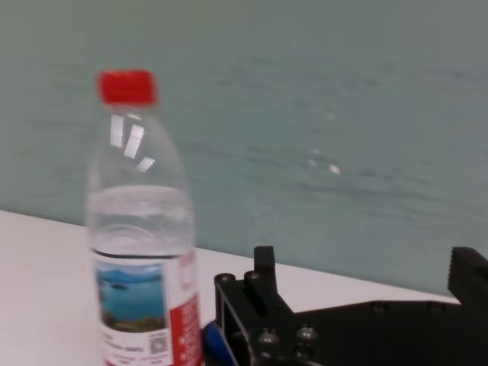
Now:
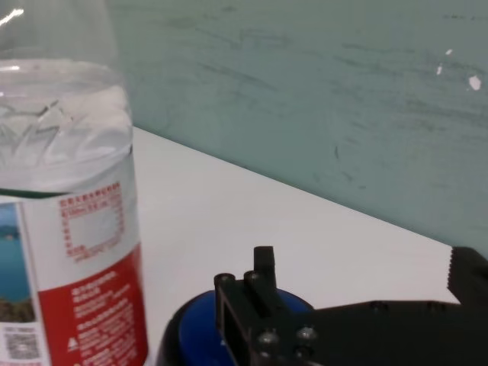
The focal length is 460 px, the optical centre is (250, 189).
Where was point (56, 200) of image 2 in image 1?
[178, 259]
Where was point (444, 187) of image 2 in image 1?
[329, 238]
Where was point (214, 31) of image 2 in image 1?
hidden
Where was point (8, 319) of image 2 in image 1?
[152, 329]
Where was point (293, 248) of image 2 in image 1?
hidden
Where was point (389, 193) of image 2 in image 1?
[294, 248]
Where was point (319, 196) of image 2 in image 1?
[244, 259]
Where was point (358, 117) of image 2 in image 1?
[266, 199]
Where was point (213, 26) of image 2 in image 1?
hidden
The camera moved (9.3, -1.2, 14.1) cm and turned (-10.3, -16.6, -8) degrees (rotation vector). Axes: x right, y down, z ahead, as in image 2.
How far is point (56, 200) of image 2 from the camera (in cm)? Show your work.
Match in image 1: (178, 259)
Lens distortion: small
With the camera's turn undone = (178, 259) rotated by (10.3, 16.6, 8) degrees = (309, 174)
Parallax in x = 309 − 56 = 253 px
Pixels from centre = 309 − 250 = 59 px
Depth = (focal length × move right − pixels from centre × move ahead) / parallax = (460 × 9.3 − 59 × 14.1) / 253 = (4278 − 831.9) / 253 = 3446.1 / 253 = 13.6 cm
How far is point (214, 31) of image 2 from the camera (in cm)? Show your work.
Match in image 1: hidden, so can't triangulate
Estimated depth ≈ 49.3 cm
